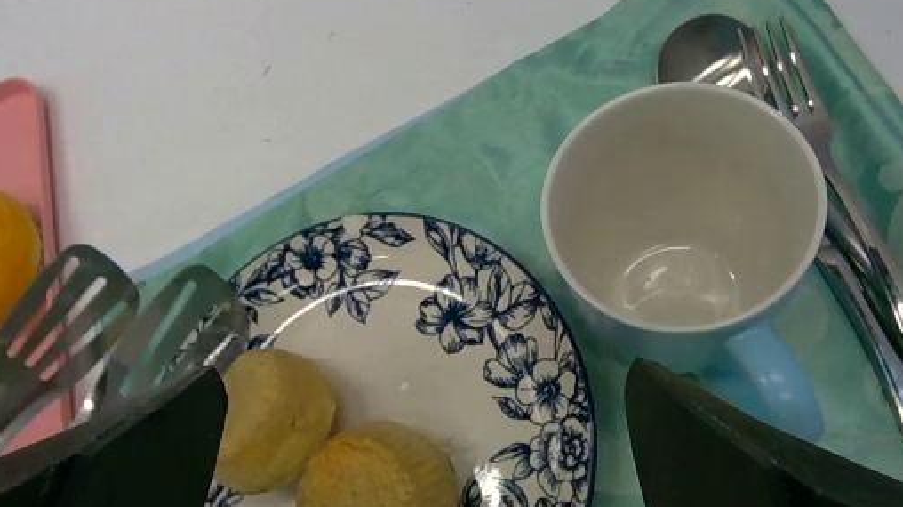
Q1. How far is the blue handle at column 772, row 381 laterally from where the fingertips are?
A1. Right 0.097 m

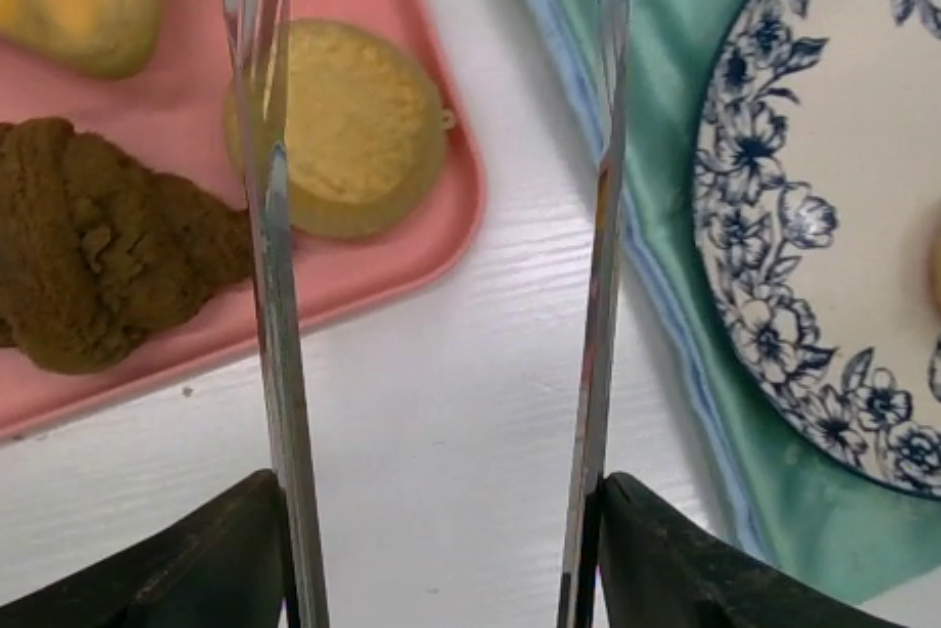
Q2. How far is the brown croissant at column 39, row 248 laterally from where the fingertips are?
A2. Left 0.105 m

